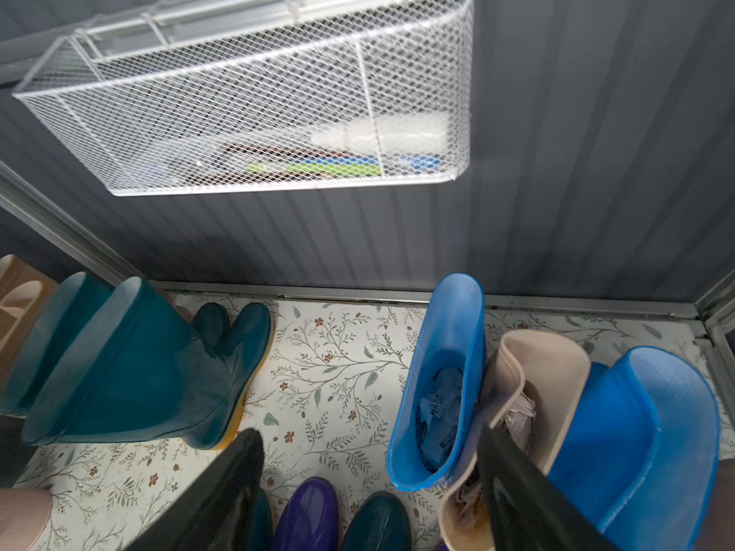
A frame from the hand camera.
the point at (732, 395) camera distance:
0.418 m
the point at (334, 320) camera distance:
0.610 m
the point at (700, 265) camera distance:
0.430 m
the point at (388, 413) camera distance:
0.493 m
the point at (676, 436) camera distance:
0.188 m
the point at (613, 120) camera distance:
0.306 m
